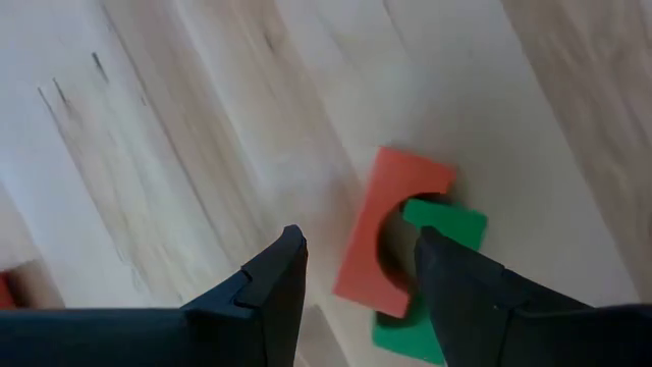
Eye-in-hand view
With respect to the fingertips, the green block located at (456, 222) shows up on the right side of the frame.
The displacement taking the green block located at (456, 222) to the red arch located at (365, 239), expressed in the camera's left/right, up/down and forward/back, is 32 millimetres left, 7 millimetres down and 7 millimetres forward.
